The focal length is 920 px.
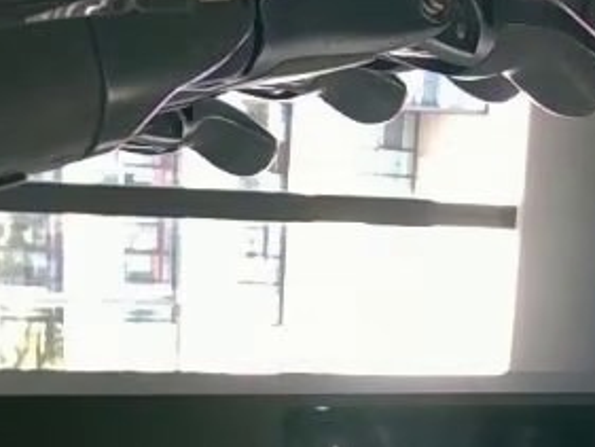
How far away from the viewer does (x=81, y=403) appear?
0.411 metres

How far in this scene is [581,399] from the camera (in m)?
0.434

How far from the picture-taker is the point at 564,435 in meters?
0.436

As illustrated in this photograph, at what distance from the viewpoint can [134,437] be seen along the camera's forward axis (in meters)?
0.415
